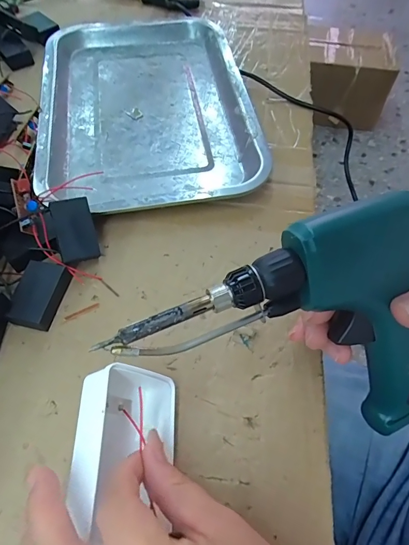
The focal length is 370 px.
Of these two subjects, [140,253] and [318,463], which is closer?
[318,463]

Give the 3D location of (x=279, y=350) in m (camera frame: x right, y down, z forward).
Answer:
(0.053, 0.056, 0.265)

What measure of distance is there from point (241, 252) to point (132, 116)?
0.205 m

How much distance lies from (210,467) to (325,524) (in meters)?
0.071

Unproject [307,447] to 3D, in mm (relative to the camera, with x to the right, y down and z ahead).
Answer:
(64, 109, 233)

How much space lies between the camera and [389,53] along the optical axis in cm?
153.2

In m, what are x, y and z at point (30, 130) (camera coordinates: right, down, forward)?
(-0.175, -0.144, 0.374)

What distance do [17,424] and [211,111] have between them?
0.342 metres

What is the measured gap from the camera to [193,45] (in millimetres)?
477

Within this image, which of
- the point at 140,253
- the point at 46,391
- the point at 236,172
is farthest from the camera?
the point at 236,172

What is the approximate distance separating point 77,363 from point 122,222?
12.7cm

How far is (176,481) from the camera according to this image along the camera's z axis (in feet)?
0.596

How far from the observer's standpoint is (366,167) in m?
1.571

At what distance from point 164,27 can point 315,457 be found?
510mm

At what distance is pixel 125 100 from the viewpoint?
408 mm

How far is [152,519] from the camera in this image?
15.0 centimetres

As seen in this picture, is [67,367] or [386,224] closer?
[386,224]

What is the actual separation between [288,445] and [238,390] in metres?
0.045

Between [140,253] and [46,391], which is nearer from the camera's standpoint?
[46,391]

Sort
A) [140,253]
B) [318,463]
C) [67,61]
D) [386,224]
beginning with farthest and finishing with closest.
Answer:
1. [67,61]
2. [140,253]
3. [318,463]
4. [386,224]

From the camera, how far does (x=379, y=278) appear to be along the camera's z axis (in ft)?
0.644

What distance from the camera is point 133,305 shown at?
11.17 inches

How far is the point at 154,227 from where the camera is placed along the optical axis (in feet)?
1.057
